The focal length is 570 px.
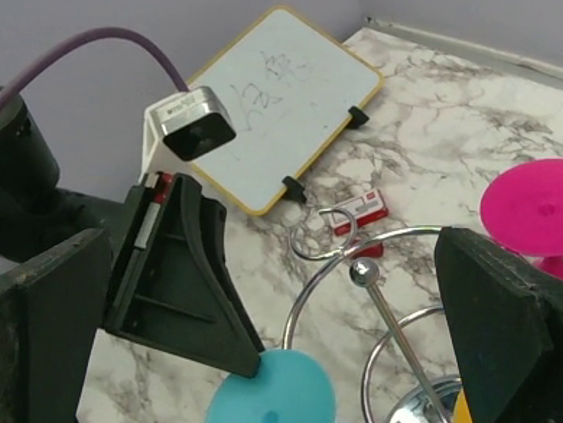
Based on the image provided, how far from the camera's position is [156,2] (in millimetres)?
823

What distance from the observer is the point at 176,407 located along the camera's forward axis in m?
0.623

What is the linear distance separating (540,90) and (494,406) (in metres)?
0.708

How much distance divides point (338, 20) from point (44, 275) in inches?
38.72

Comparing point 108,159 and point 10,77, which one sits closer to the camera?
point 10,77

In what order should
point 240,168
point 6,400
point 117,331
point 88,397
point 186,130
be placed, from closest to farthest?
1. point 6,400
2. point 117,331
3. point 186,130
4. point 88,397
5. point 240,168

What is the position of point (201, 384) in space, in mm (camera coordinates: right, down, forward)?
(-86, 186, 631)

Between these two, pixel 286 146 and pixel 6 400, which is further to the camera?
pixel 286 146

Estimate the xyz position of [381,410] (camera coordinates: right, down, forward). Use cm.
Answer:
(9.3, 18.2, 53.4)

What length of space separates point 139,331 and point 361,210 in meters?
0.408

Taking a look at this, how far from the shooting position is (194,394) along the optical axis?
24.63 inches

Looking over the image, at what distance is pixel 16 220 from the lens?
1.093 feet

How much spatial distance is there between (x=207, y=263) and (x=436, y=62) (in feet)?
2.103

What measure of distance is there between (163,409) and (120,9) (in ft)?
1.770

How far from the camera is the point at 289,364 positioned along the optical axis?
1.044 ft

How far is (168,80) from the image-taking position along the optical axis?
34.90 inches

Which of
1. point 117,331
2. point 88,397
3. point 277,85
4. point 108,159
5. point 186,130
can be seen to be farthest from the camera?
point 108,159

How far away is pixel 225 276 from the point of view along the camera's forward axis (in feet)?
1.175

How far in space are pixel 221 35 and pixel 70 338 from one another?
0.842 metres

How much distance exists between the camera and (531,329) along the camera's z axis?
9.1cm

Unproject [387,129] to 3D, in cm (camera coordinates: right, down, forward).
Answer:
(14.9, -11.5, 78.6)

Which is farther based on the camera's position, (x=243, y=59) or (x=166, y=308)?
(x=243, y=59)

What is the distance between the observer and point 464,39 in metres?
0.858
